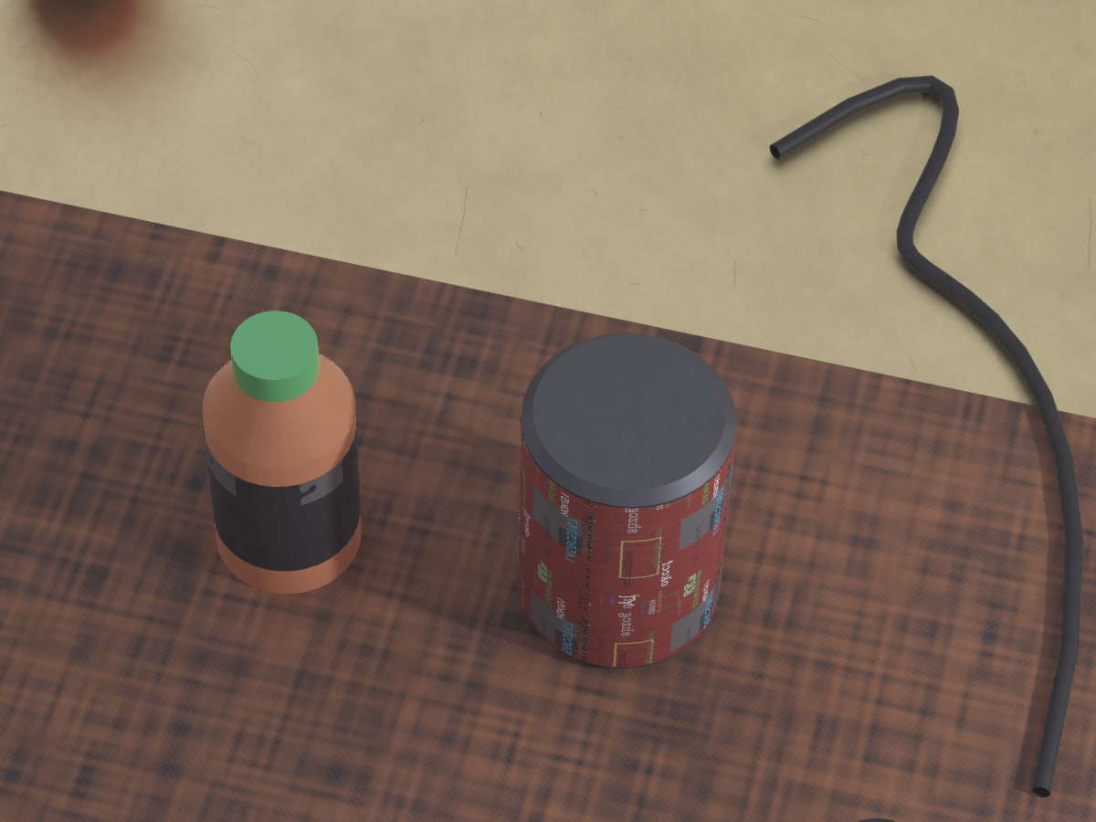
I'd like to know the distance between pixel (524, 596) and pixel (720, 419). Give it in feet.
Roughly 0.4 ft
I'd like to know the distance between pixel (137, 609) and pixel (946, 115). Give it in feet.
Roughly 1.3 ft
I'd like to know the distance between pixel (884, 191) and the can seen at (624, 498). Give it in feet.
Roughly 0.9 ft
